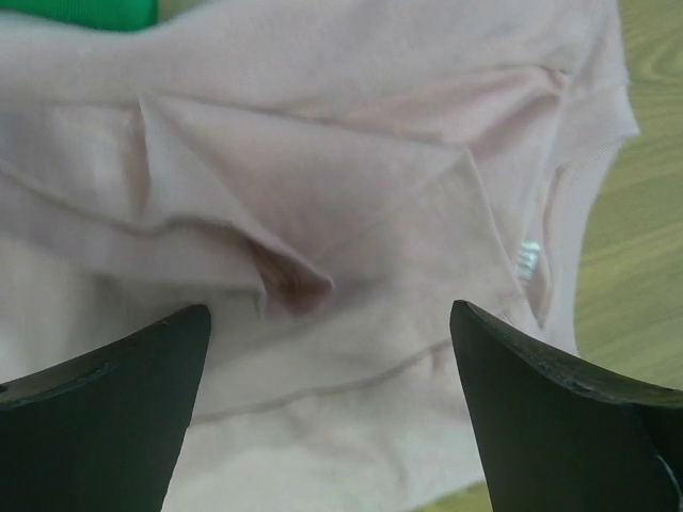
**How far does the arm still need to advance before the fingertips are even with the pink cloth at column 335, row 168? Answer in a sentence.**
Counting only the direction the gripper points, the pink cloth at column 335, row 168 is ahead of the jaw tips by 4.7 centimetres.

